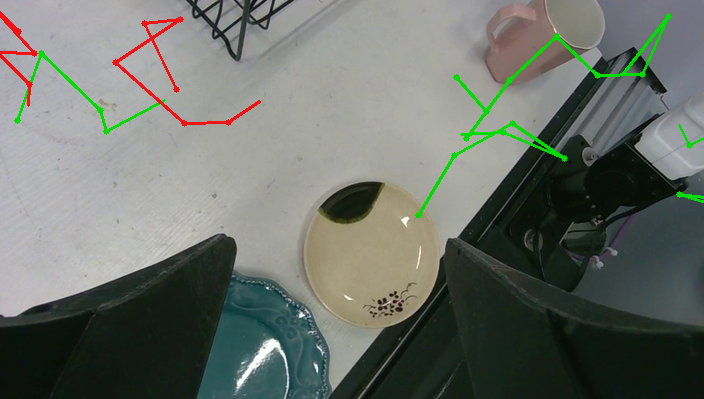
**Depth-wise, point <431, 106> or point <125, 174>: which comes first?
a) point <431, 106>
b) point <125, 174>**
b

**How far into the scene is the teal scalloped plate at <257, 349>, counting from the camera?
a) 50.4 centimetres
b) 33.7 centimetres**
b

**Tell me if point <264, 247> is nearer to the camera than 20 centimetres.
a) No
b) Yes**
a

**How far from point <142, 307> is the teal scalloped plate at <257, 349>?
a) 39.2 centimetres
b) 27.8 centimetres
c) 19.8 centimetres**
b

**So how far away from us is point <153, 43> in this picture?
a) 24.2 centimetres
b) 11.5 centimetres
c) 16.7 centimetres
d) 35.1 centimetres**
d

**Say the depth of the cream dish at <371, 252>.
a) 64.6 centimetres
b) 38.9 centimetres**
b

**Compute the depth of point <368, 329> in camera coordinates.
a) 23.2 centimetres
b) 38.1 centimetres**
b

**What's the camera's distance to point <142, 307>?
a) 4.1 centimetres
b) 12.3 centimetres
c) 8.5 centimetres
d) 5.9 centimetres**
c

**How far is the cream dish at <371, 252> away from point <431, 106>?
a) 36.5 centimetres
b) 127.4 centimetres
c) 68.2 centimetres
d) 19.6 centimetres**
d

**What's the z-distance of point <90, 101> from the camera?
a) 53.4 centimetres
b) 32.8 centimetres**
b

